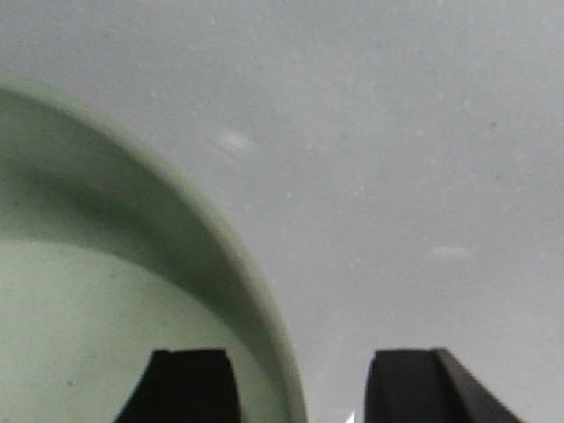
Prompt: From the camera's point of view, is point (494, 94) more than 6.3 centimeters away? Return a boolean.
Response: true

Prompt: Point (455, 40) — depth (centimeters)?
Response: It's about 15.6 centimeters away.

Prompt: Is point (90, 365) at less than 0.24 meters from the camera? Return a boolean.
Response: true

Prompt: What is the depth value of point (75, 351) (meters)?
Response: It's 0.166 meters away.

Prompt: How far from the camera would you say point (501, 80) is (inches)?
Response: Point (501, 80) sits about 6.1 inches away.

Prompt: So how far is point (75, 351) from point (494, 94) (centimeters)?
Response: Roughly 11.7 centimeters.

